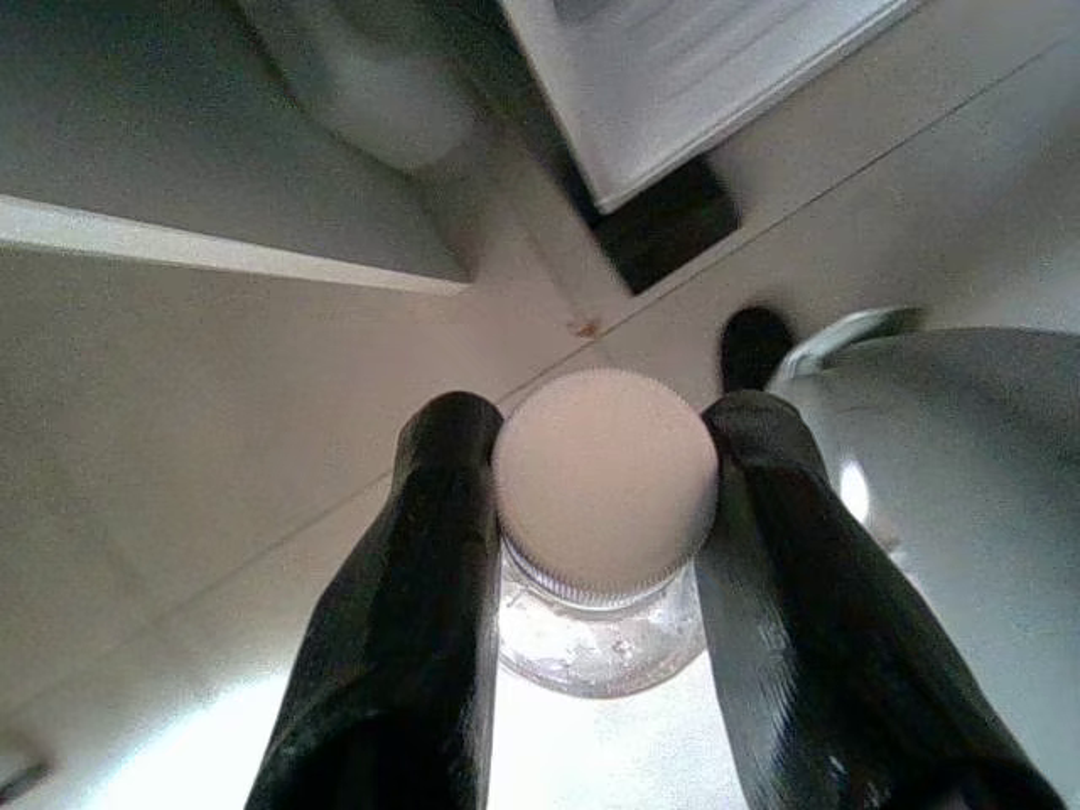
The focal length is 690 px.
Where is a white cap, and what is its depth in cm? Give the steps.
Location: (604, 459)
Edge pixels: (586, 371), (629, 596)
Size in the image = √((629 - 586)² + (596 - 371)²) = 229 px
Real size ≈ 2.8 cm
Distance from the camera = focal length × real size / size in the image = 690 × 2.8 / 229 = 8.4 cm
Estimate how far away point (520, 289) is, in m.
0.64
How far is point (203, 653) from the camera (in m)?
0.73
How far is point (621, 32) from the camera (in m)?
0.51
